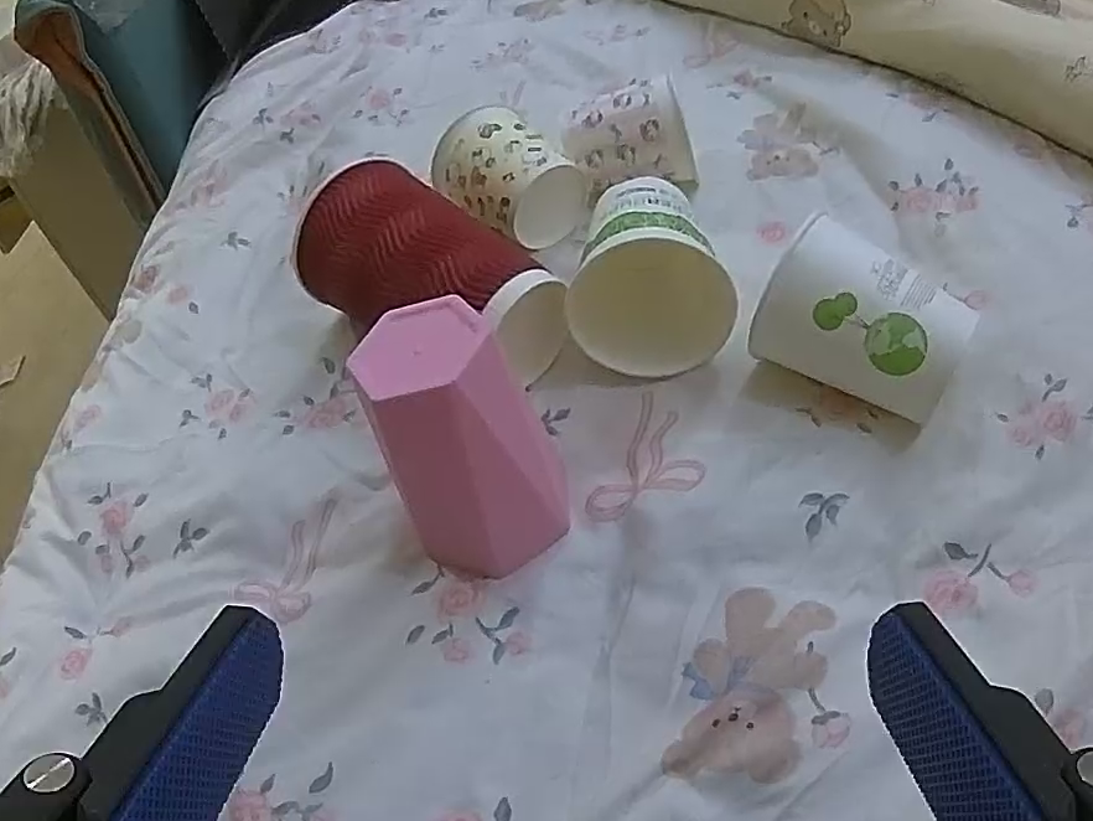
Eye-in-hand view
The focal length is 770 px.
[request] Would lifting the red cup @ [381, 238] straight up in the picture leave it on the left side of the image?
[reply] yes
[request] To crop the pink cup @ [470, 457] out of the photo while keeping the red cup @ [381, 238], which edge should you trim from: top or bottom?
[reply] bottom
